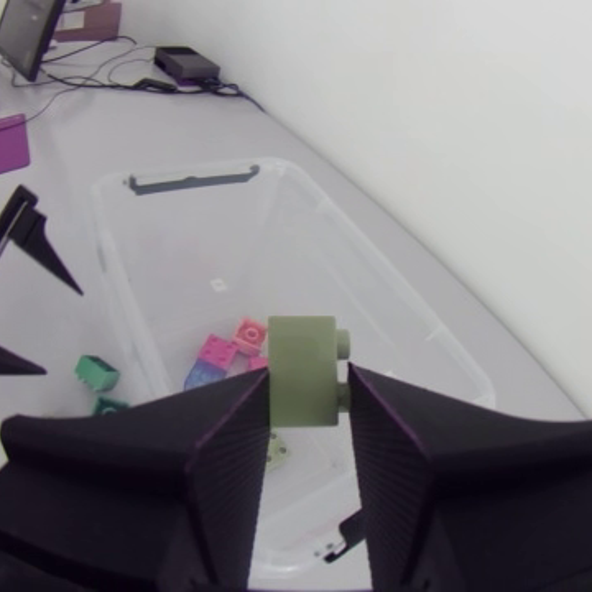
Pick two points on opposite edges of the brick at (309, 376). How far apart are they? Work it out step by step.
Real size ≈ 3.0 cm
Edge pixels: (309, 316), (309, 426)
Apparent size = 426 - 316 = 110 px
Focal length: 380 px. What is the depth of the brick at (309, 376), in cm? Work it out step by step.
Depth = focal length · real size / apparent size = 380 · 3.0 / 110 = 10.4 cm
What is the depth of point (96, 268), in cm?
39.3
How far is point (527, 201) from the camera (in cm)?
49.3
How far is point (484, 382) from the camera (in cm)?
22.2
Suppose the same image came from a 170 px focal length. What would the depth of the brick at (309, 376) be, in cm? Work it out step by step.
Depth = focal length · real size / apparent size = 170 · 3.0 / 110 = 4.6 cm
